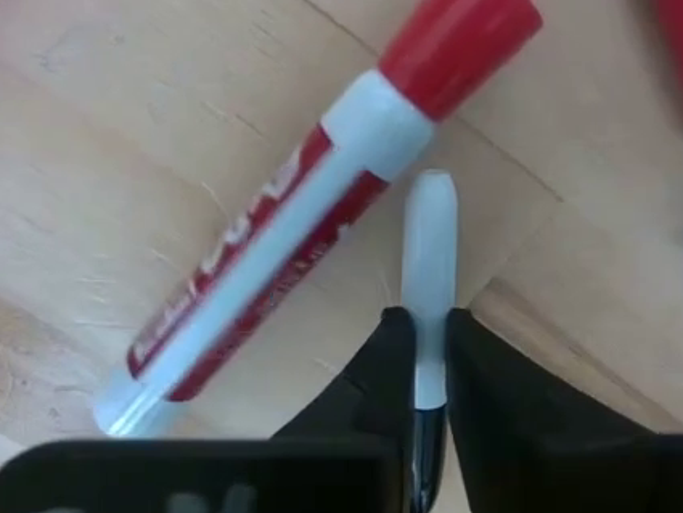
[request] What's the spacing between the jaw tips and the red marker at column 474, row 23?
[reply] 6.0 cm
